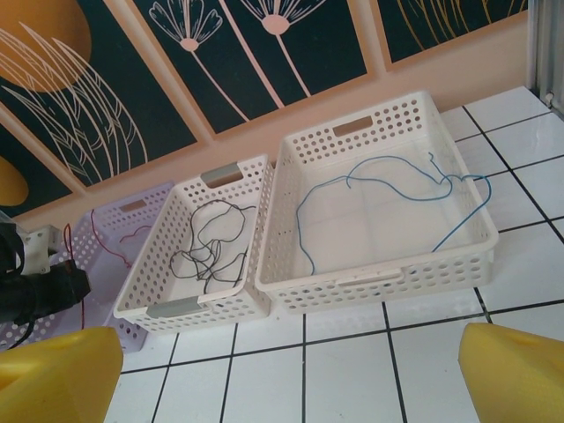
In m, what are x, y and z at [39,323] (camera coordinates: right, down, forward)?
(-0.439, 0.197, 0.623)

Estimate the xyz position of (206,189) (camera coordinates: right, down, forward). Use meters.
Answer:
(-0.145, -0.050, 0.671)

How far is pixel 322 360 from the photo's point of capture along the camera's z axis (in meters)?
0.39

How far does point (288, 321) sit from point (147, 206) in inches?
17.49

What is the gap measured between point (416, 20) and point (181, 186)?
496mm

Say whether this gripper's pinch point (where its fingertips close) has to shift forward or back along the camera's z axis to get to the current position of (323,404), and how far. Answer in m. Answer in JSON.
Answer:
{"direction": "forward", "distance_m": 0.263}

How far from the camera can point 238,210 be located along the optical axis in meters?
0.67

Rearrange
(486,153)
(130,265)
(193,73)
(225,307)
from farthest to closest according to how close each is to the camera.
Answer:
(130,265), (193,73), (486,153), (225,307)

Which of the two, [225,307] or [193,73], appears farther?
[193,73]

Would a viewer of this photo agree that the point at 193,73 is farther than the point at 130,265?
No

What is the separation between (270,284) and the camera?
15.48 inches

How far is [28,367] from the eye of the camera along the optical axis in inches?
2.77

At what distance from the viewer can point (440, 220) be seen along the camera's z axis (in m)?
0.46

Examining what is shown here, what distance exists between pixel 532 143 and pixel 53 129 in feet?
2.79

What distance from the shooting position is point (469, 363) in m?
0.09

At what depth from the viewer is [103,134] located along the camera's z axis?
705 millimetres

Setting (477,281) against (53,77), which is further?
(53,77)

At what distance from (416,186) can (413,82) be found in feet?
0.70

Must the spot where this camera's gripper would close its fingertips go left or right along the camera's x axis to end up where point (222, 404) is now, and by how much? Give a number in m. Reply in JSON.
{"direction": "left", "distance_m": 0.071}

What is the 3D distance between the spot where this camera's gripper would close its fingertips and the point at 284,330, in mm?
365

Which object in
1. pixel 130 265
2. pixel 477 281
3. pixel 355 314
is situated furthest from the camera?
pixel 130 265

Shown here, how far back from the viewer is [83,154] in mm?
740

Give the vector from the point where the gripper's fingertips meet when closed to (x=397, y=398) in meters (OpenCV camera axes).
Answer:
(0.109, 0.142, 0.239)

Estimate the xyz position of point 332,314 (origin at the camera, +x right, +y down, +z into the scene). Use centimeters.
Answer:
(6.2, 12.1, 42.7)

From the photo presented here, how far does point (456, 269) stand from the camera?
13.84 inches

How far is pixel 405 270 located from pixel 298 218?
0.813ft

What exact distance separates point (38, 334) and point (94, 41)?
52.2cm
